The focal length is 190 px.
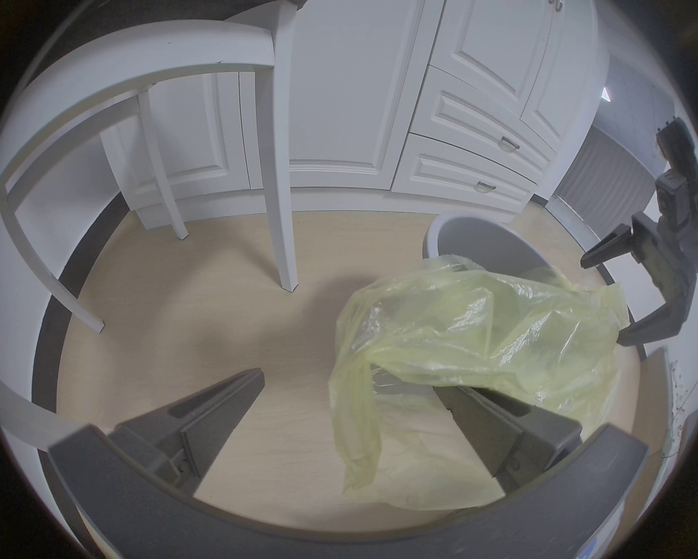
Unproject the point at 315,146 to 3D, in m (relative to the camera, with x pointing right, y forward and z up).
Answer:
(-0.082, 0.395, 0.324)

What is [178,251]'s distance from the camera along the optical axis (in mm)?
387

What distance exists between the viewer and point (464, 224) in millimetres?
199

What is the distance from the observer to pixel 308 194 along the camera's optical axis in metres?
0.506

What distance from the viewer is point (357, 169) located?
0.470m

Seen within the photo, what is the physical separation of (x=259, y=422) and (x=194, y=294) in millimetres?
284

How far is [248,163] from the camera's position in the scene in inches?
15.04

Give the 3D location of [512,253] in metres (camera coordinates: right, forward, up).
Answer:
(0.228, 0.210, 0.037)

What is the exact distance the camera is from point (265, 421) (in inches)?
8.85

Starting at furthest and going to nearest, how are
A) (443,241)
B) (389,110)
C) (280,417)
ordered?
1. (389,110)
2. (280,417)
3. (443,241)

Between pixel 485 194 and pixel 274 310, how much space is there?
2.772ft

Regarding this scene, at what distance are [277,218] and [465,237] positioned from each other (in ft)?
0.819

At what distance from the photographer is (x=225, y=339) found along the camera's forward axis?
28.9 centimetres

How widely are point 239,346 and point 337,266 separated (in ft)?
0.861

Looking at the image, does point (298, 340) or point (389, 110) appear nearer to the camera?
point (298, 340)

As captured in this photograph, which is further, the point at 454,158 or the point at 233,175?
the point at 454,158

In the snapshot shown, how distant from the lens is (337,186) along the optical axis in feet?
1.634

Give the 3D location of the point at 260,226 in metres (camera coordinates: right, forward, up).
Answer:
(-0.243, 0.482, 0.147)

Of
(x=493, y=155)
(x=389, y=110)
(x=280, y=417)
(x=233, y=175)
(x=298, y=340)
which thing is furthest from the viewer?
(x=493, y=155)

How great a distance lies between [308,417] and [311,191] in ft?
1.729

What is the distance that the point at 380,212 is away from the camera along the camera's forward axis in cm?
60.9

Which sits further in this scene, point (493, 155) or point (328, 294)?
point (493, 155)
